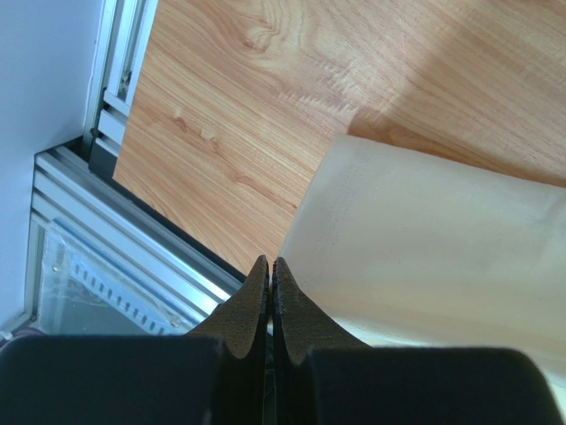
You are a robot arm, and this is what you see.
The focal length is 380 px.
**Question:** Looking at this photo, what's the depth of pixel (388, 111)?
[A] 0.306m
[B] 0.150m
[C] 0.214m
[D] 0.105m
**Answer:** [C]

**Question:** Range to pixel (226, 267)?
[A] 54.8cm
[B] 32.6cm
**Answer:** [B]

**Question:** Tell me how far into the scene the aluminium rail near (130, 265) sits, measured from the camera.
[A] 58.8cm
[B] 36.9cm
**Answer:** [B]

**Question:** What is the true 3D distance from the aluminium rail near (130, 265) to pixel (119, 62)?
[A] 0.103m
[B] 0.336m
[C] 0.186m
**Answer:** [C]

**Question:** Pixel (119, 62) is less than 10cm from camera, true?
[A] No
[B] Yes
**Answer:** [A]

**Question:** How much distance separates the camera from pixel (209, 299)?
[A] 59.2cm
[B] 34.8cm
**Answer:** [B]

